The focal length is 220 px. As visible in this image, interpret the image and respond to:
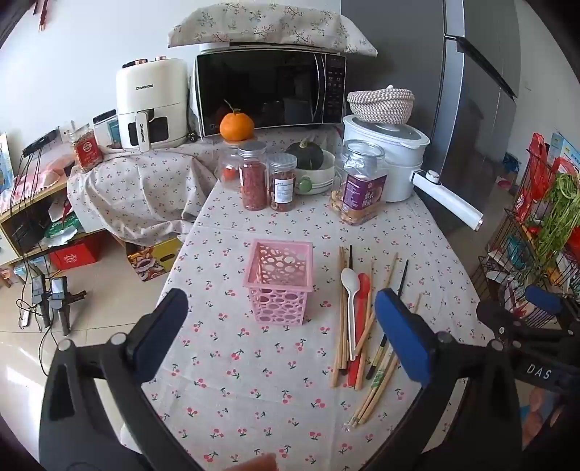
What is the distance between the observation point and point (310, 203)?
520 mm

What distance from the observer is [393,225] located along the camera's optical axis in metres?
0.46

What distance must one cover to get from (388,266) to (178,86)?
0.71 m

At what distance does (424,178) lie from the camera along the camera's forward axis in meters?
0.42

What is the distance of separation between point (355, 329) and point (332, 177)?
0.36 m

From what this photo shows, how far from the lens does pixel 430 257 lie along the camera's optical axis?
0.39m

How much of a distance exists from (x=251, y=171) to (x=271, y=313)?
0.911ft

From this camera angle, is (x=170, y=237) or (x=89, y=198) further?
(x=170, y=237)

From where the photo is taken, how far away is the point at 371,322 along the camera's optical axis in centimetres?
28.1

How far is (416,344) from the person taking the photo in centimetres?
6.5

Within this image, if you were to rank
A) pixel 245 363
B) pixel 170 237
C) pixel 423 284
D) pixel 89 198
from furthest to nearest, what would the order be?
pixel 170 237 > pixel 89 198 > pixel 423 284 > pixel 245 363

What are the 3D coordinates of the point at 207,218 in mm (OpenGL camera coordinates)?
(-159, 20, -473)

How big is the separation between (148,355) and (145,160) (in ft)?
2.12

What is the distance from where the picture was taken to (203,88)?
471 millimetres

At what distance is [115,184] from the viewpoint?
0.53 m

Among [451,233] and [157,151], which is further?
[451,233]

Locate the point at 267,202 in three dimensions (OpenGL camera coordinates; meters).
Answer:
(-0.029, 0.059, -0.517)

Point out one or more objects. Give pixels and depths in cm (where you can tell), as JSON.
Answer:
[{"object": "pink perforated utensil holder", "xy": [279, 283]}, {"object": "microwave", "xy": [268, 94], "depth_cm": 54.5}, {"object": "bowl", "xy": [318, 182], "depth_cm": 50.3}, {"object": "cherry-print tablecloth", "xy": [254, 380], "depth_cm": 23.0}, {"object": "white spoon", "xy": [351, 286], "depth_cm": 32.3}]
